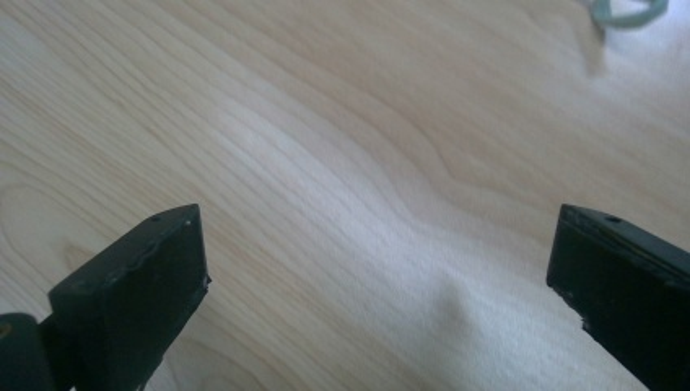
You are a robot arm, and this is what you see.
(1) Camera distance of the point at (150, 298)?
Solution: 67 millimeters
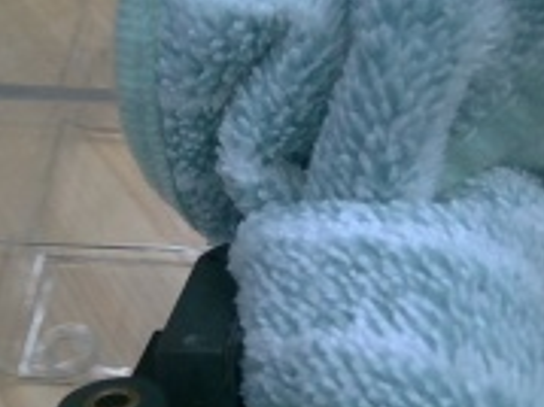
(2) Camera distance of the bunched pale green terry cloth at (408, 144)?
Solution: 75 millimeters
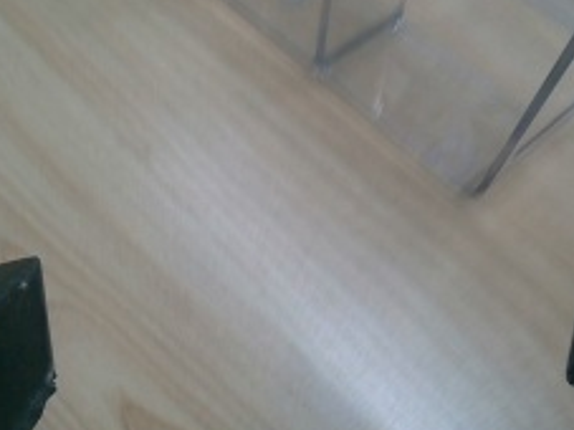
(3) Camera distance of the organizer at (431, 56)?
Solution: 232 millimeters
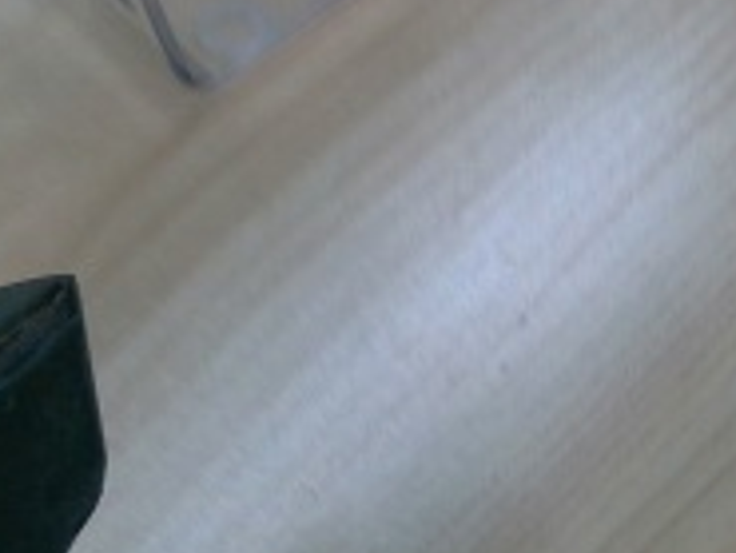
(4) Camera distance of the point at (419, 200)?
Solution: 172 millimeters
